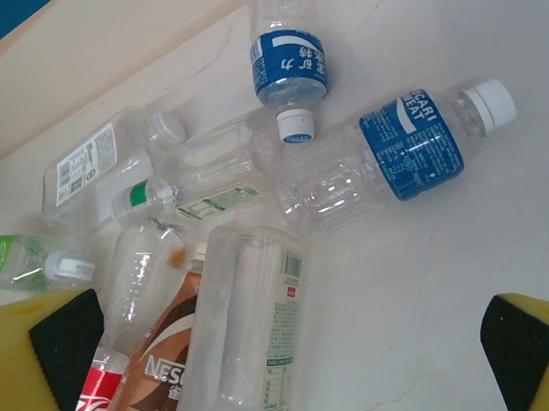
<question>In the wrist-mounted camera's frame, is an up or a down shift needed to point at the blue-labelled bottle at (286,53)?</question>
<answer>In the picture, up.</answer>
<question>What is the depth value of the blue-labelled bottle at (286,53)?</question>
<answer>Its depth is about 32.1 cm.</answer>
<question>what sideways move puts the gripper in line with the blue-labelled bottle at (286,53)?</question>
<answer>Roughly 0.4 cm left.</answer>
